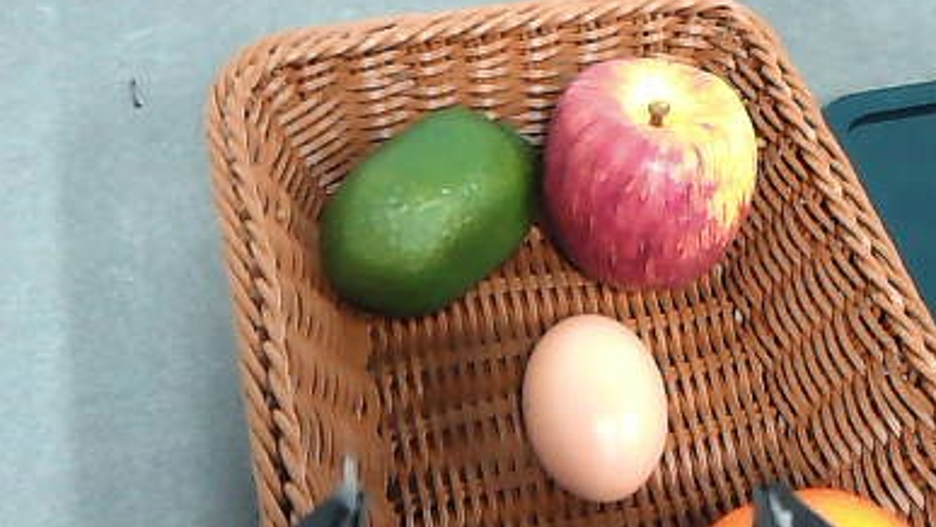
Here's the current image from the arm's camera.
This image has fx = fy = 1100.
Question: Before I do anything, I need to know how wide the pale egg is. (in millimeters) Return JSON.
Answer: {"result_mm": 43}

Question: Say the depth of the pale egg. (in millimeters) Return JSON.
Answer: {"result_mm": 319}

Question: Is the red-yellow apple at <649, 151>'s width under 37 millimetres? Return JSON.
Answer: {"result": false}

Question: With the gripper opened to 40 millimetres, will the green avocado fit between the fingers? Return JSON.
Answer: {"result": false}

